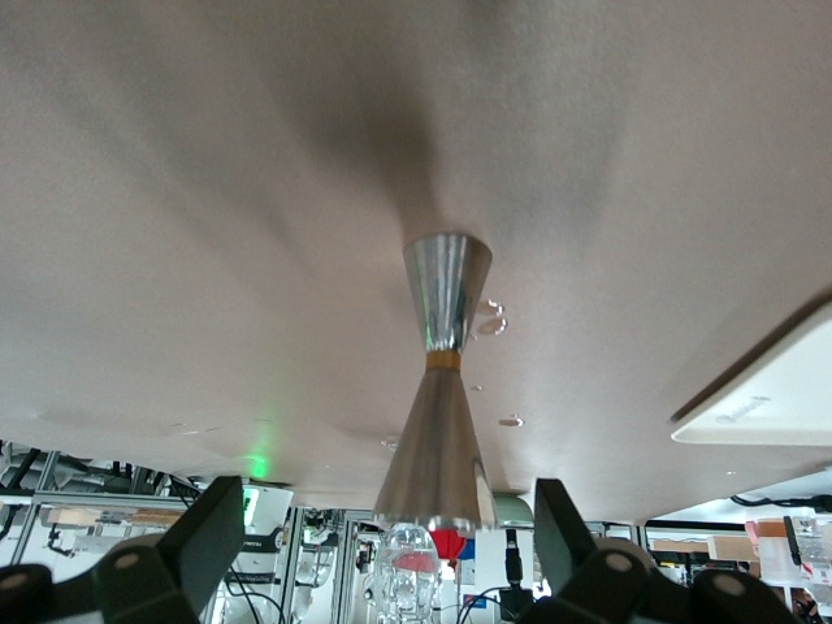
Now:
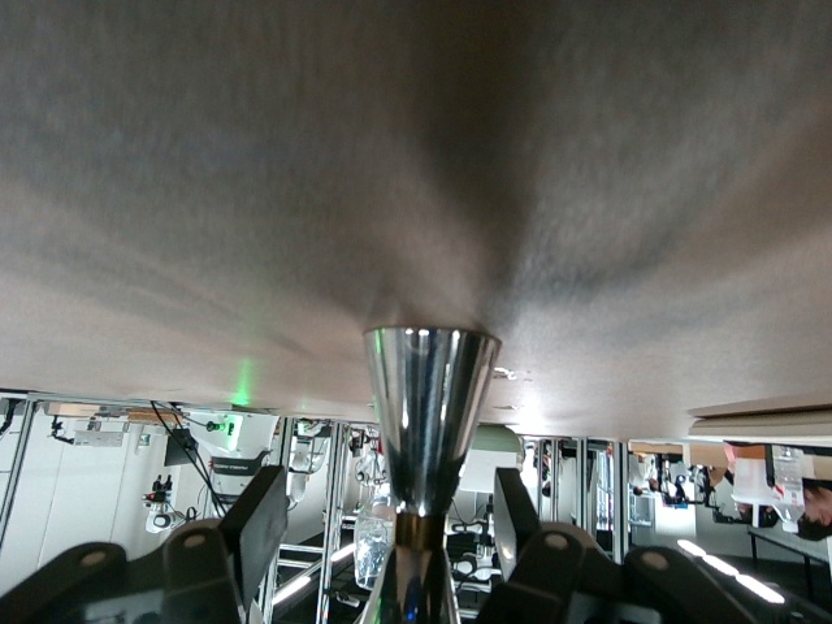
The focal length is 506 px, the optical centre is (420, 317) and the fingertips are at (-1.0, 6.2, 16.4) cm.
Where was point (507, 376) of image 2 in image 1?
[501, 321]
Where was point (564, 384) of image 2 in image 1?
[552, 336]
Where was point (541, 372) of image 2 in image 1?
[530, 309]
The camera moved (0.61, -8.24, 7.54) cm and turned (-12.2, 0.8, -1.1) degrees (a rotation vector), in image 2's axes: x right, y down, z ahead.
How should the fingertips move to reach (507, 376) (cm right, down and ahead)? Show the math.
In image 1: (501, 321)
Lens distortion: small
Without the rotation = (501, 321) rotated by (12.2, -0.8, 1.1) degrees = (496, 213)
Shift in y = 213 - 376 = -163 px
Pixels from centre = 213 - 317 = -104 px
Depth = (focal length * move down - pixels from centre * move ahead) / shift = (506 * (-8.24) - (-104) * 7.54) / (-163) = (-4169.44 - (-784.16)) / (-163) = -3385.28 / (-163) = 20.8 cm
Right of the camera = (x - centre x) * depth / focal length = (507 - 420) * 20.8 / 506 = 3.6 cm
Down from the camera = (y - centre y) * depth / focal length = (376 - 317) * 20.8 / 506 = 2.4 cm
Offset = (right, down, depth) - fingertips = (3.6, 2.4, 20.8) - (-1.0, 6.2, 16.4) = (4.6, -3.8, 4.4) cm
Between the fingers? no
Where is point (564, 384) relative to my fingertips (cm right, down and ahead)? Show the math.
In image 1: (552, 336)
Lens distortion: small
Without the rotation = (552, 336) rotated by (12.2, -0.8, 1.1) degrees = (547, 230)
Shift in y = 230 - 384 = -154 px
Pixels from centre = 230 - 317 = -87 px
Depth = (focal length * move down - pixels from centre * move ahead) / shift = (506 * (-8.24) - (-87) * 7.54) / (-154) = (-4169.44 - (-655.98)) / (-154) = -3513.46 / (-154) = 22.8 cm
Right of the camera = (x - centre x) * depth / focal length = (564 - 420) * 22.8 / 506 = 6.5 cm
Down from the camera = (y - centre y) * depth / focal length = (384 - 317) * 22.8 / 506 = 3.0 cm
Offset = (right, down, depth) - fingertips = (6.5, 3.0, 22.8) - (-1.0, 6.2, 16.4) = (7.5, -3.2, 6.4) cm
Between the fingers? no
